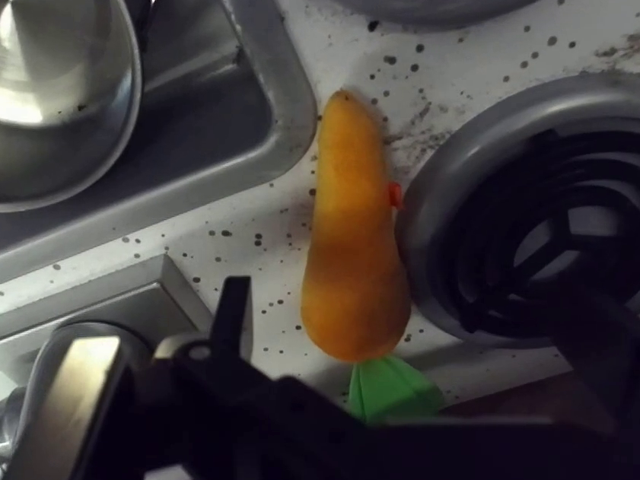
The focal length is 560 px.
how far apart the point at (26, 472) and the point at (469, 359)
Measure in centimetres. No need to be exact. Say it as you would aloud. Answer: Twenty-four centimetres.
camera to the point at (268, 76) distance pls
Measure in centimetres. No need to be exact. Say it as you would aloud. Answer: Nineteen centimetres.
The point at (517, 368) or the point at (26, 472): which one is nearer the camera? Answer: The point at (26, 472).
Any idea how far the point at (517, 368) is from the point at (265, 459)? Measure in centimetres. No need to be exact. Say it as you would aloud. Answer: Twenty-three centimetres.
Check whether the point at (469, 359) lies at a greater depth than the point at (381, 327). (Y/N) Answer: Y.
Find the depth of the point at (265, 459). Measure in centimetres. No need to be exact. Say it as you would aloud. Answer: Nine centimetres.
